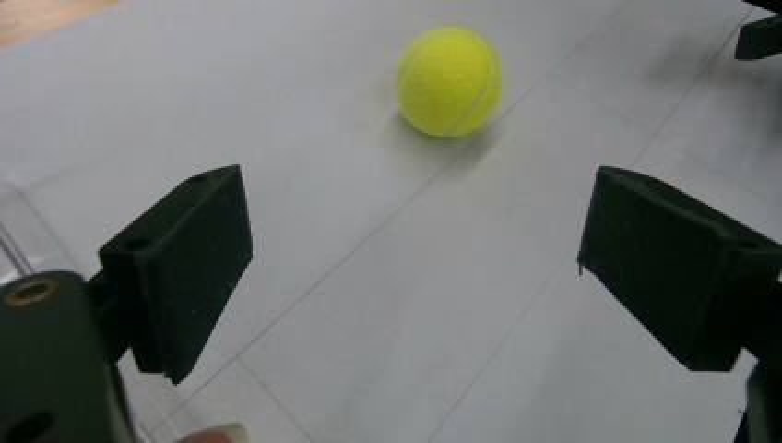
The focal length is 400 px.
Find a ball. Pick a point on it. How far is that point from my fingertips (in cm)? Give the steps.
Where the fingertips would meet: at (408, 204), depth ≈ 10.8 cm
Ball: at (449, 80), depth ≈ 22.6 cm
Ahead = object depth - fingertip depth = 22.6 - 10.8 = 11.8 cm
Right of the fingertips ≈ 2.8 cm
Down from the fingertips ≈ -7.5 cm
Straight-line distance = √(ahead² + right² + down²) = √(11.8² + 2.8² + (-7.5)²) = 14.3 cm
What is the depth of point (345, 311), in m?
0.206
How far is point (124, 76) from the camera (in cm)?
28.2
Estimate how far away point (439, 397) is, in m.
0.188
